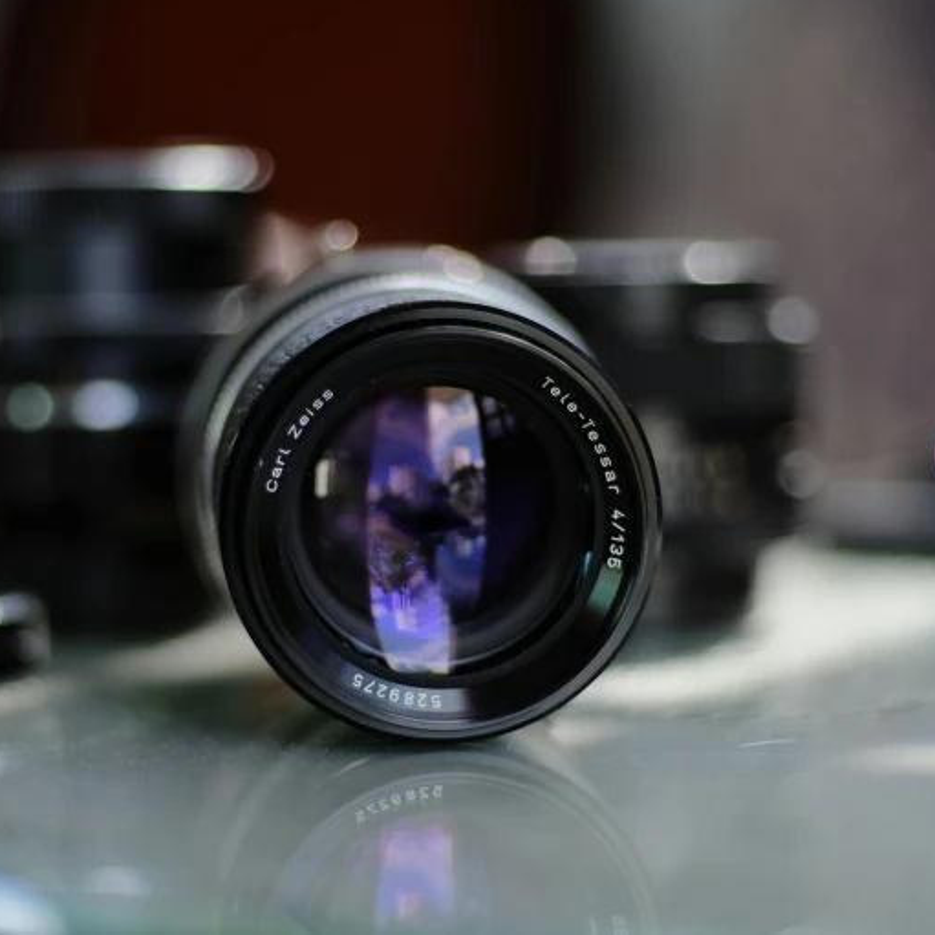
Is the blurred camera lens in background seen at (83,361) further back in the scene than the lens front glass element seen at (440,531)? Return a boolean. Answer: true
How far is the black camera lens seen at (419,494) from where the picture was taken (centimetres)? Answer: roughly 29.0 centimetres
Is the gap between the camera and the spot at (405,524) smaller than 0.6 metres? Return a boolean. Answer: true
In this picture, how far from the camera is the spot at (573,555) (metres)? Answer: roughly 0.281 metres
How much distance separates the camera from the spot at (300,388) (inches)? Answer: roughly 10.5 inches
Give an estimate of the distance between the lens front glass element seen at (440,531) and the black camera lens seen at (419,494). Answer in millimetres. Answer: roughly 6 millimetres
